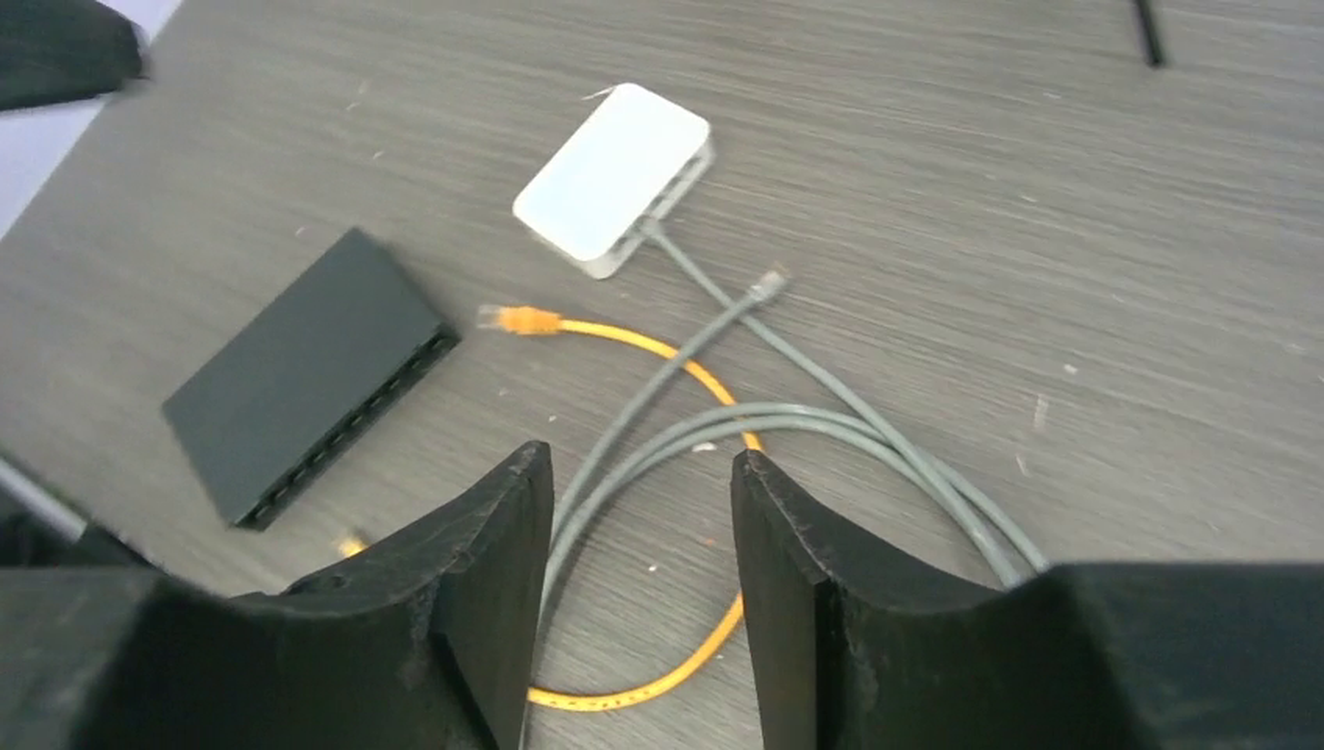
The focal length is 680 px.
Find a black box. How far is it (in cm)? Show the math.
Position in the image: (347, 339)
Opposite edges: (200, 478), (411, 281)
Size in the image = √((411 - 200)² + (478 - 281)²) = 289 px
Real size ≈ 16.0 cm
Depth = focal length × real size / size in the image = 680 × 16.0 / 289 = 37.6 cm
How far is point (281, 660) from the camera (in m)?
0.05
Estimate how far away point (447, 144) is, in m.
0.44
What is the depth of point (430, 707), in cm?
6.7
